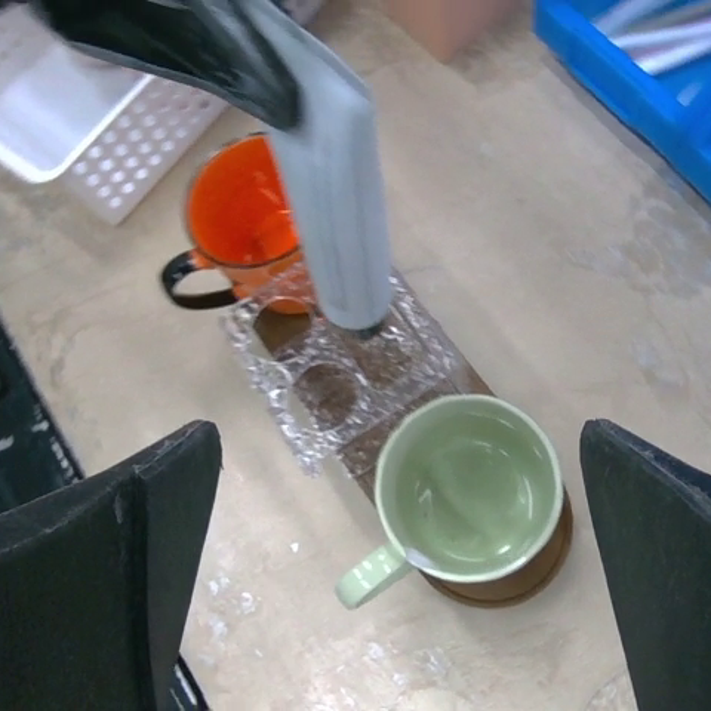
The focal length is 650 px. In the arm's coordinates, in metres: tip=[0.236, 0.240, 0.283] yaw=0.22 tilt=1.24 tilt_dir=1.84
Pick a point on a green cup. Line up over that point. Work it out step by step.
Green cup: at (470, 482)
Spot straight below the gripper: (463, 529)
Gap right in the image ≈ 0.005 m
Gap up in the image ≈ 0.028 m
Image right, in the arm's axes = (cos(yaw), sin(yaw)) = (cos(0.22), sin(0.22)) = (0.976, 0.218)
Image up, in the arm's axes = (-sin(yaw), cos(yaw)) = (-0.218, 0.976)
Move = gap right × image right + gap up × image up = 0.005 × (0.976, 0.218) + 0.028 × (-0.218, 0.976) = (-0.001, 0.028) m
Target = tip + move = (0.236, 0.240) + (-0.001, 0.028) = (0.235, 0.268) m
Length of the move = √((-0.001)² + 0.028²) = 0.028 m
Lined up before the move (within 0.02 m)? 0.028 ≥ 0.02, so no
